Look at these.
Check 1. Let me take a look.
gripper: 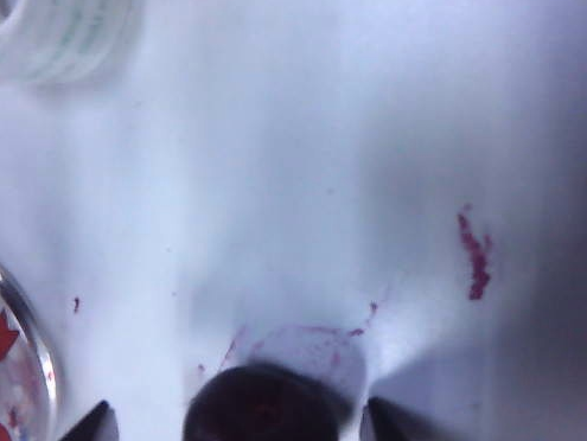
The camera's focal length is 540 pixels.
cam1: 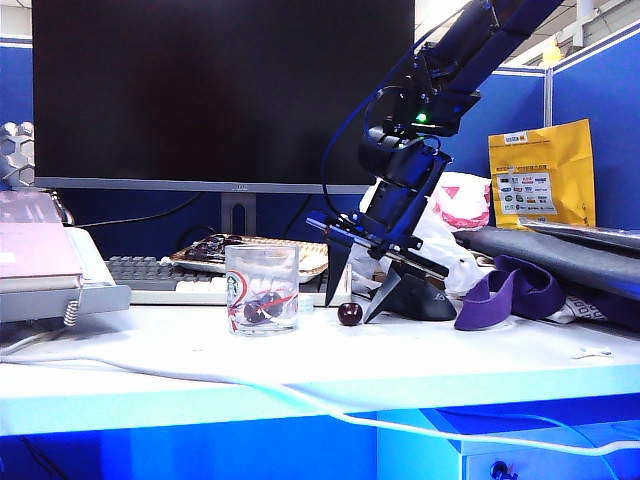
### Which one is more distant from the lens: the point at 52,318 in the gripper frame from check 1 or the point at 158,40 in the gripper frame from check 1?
the point at 52,318 in the gripper frame from check 1

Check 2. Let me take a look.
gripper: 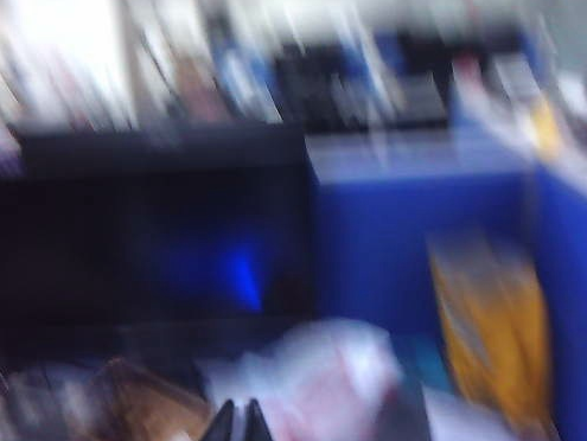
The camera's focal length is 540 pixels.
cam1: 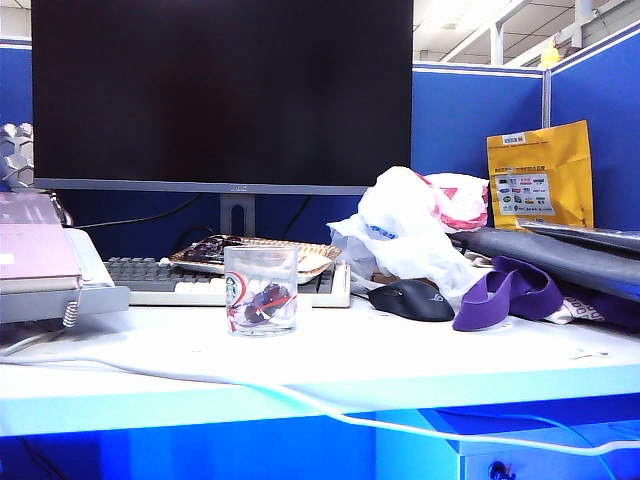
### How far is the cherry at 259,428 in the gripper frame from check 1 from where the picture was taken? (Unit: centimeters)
9.5 centimeters

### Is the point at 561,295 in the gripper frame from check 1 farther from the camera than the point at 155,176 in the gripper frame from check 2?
no

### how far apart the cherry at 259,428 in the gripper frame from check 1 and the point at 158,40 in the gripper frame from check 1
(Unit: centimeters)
7.3 centimeters

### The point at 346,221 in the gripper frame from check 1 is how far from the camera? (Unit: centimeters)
9.6 centimeters

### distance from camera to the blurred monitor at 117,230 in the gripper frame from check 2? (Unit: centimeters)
83.2 centimeters

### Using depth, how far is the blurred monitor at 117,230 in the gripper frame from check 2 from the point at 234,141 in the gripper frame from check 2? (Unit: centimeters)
23.3 centimeters

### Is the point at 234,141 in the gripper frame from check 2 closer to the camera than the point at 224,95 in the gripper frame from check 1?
no

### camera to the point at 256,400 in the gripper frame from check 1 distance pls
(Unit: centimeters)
9.8 centimeters

